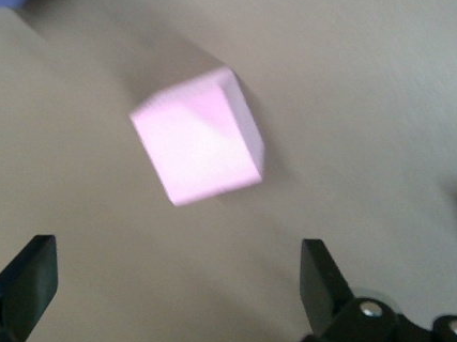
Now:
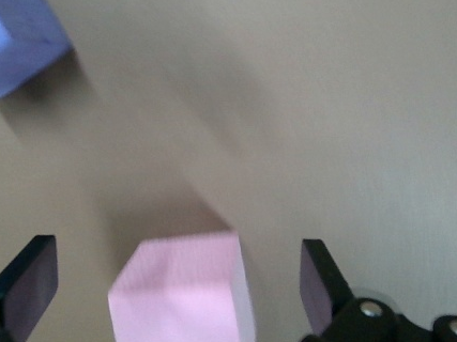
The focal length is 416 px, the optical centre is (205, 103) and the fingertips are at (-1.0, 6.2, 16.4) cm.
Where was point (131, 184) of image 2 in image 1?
[137, 48]
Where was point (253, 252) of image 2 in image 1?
[251, 86]
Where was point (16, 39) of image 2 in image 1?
out of view
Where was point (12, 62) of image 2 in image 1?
out of view
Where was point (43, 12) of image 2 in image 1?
out of view
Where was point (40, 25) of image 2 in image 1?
out of view
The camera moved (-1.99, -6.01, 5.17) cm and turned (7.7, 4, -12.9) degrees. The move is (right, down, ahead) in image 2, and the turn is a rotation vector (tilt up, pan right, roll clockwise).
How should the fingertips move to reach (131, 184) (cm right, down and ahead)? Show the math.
Same point in image 1: (137, 48)
Lens distortion: small
Without the rotation = (137, 48) rotated by (-7.7, -4, 12.9) degrees = (116, 86)
Disparity in y = 86 − 184 = -98 px
Pixels from centre = 86 − 103 = -17 px
Depth = (focal length × move down − pixels from centre × move ahead) ÷ disparity = (416 × (-6.01) − (-17) × 5.17) ÷ (-98) = (-2500.16 − (-87.89)) ÷ (-98) = -2412.27 ÷ (-98) = 24.6 cm
Right of the camera = (x − centre x) × depth ÷ focal length = (131 − 205) × 24.6 ÷ 416 = -4.4 cm
Down from the camera = (y − centre y) × depth ÷ focal length = (184 − 103) × 24.6 ÷ 416 = 4.8 cm
Offset = (right, down, depth) − fingertips = (-4.4, 4.8, 24.6) − (-1.0, 6.2, 16.4) = (-3.4, -1.4, 8.2) cm
Between the fingers? no
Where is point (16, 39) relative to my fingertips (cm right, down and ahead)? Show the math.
Same point in image 1: out of view, so can't triangulate
Depth by eye ≈ 18.1 cm
Right of the camera = (x − centre x) × depth ÷ focal length = (16 − 205) × 18.1 ÷ 416 = -8.2 cm
Down from the camera = (y − centre y) × depth ÷ focal length = (39 − 103) × 18.1 ÷ 416 = -2.8 cm
Offset = (right, down, depth) − fingertips = (-8.2, -2.8, 18.1) − (-1.0, 6.2, 16.4) = (-7.2, -9.0, 1.7) cm
Between the fingers? no
